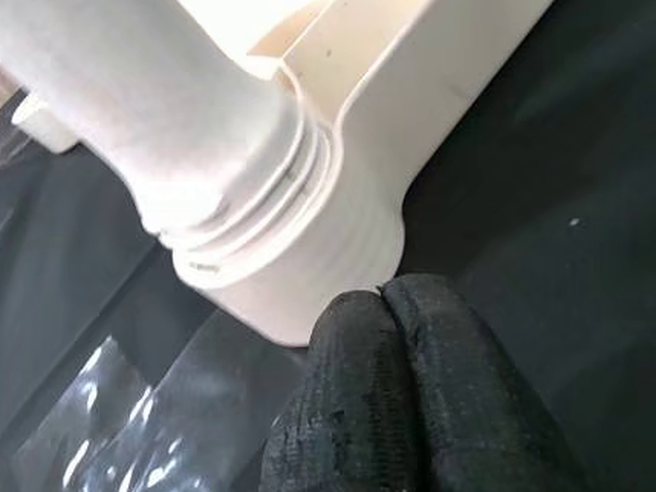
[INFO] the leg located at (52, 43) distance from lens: 11 centimetres
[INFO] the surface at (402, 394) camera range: 7 centimetres
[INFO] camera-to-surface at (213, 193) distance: 14 centimetres
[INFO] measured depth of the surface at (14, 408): 25 centimetres
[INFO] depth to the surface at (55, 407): 23 centimetres
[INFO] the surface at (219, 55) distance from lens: 14 centimetres
